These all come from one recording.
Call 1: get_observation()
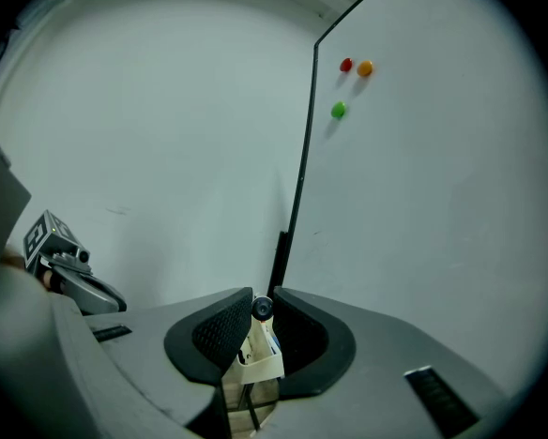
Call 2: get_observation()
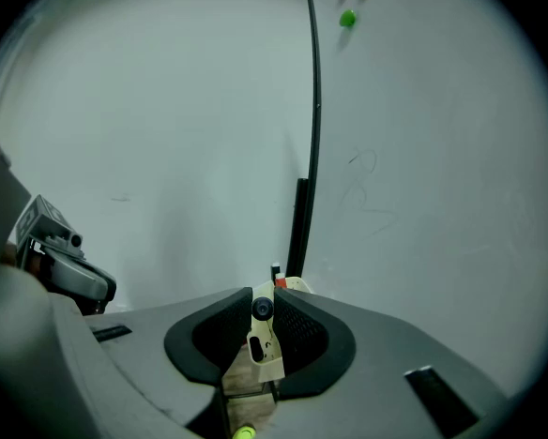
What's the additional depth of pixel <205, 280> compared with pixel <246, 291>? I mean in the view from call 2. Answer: I'd say 55 centimeters.
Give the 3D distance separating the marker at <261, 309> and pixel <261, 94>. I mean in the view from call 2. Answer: It's about 75 centimeters.
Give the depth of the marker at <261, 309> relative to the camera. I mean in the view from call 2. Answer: Around 10 centimeters.
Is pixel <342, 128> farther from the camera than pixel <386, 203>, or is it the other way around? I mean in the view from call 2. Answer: I'd go with pixel <342, 128>.
